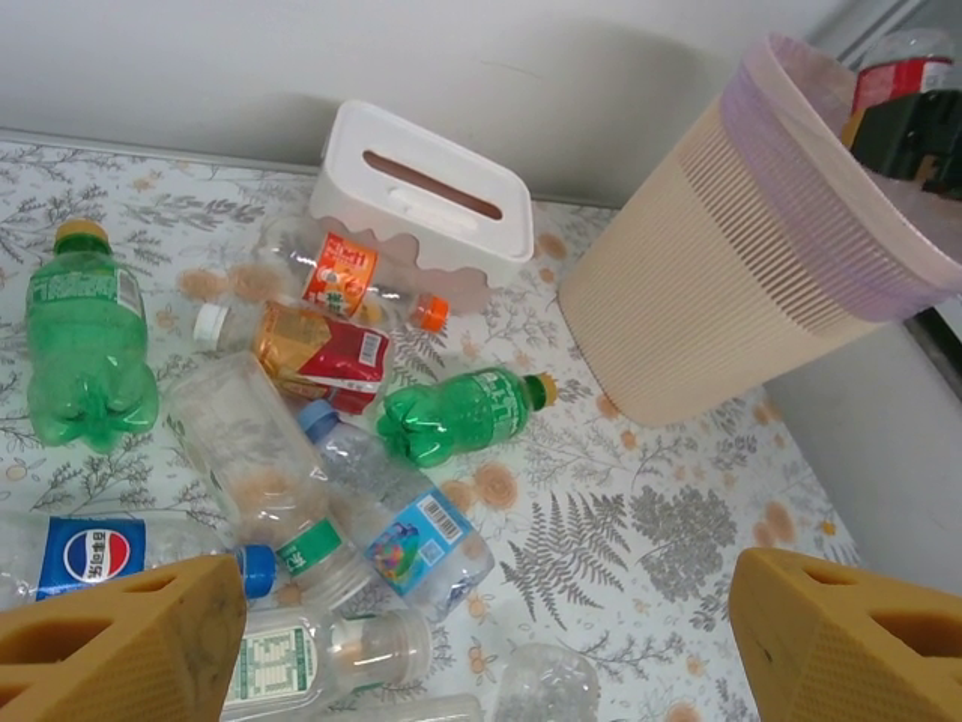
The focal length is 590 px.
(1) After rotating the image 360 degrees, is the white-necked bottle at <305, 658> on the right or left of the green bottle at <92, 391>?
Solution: right
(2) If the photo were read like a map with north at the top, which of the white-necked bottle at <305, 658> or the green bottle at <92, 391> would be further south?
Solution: the white-necked bottle
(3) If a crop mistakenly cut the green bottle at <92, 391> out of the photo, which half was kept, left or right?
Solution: right
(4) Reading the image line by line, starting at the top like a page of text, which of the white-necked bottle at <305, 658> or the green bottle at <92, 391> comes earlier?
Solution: the green bottle
